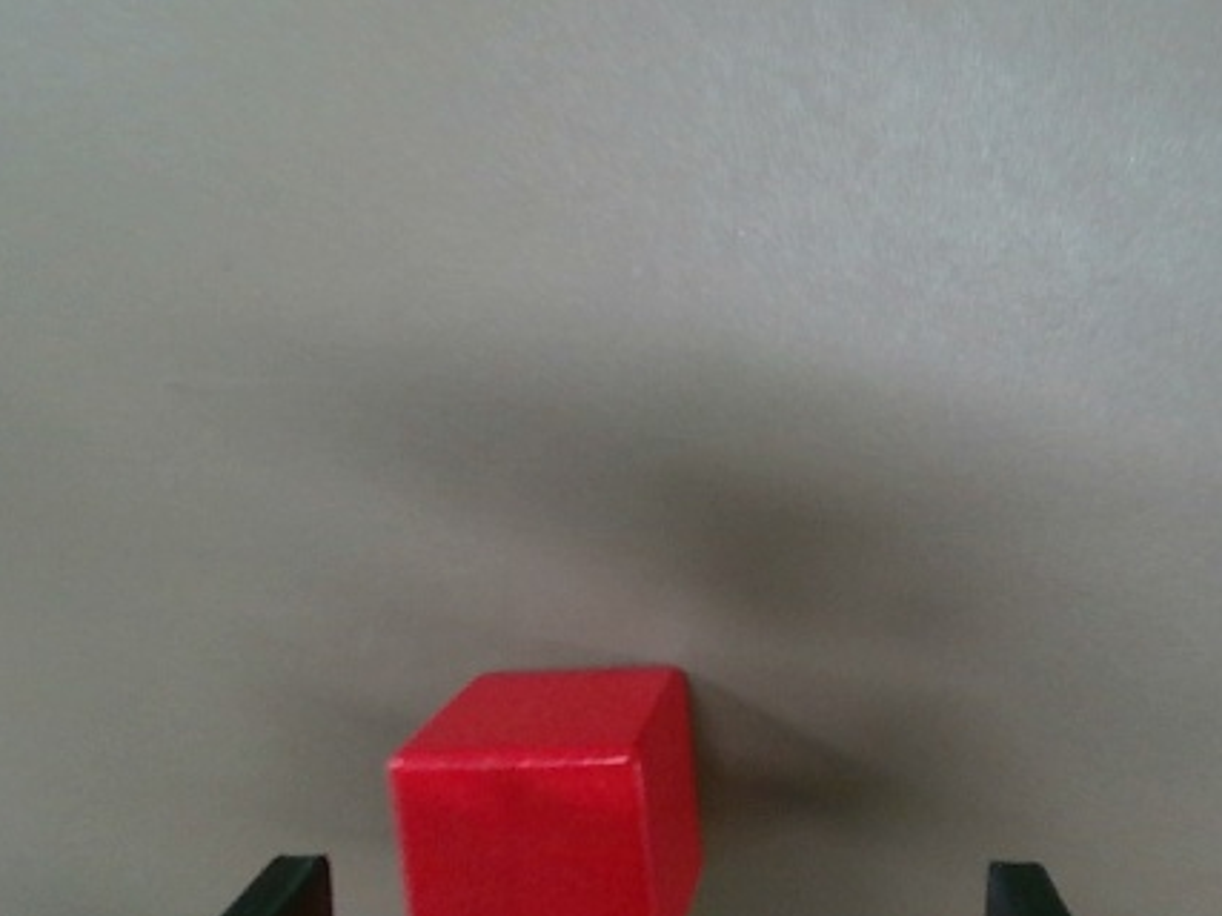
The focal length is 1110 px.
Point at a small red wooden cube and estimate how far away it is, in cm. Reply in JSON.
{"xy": [545, 825], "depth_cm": 20.6}
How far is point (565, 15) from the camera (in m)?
0.227
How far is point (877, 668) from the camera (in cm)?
24.2
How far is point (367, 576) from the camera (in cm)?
25.1
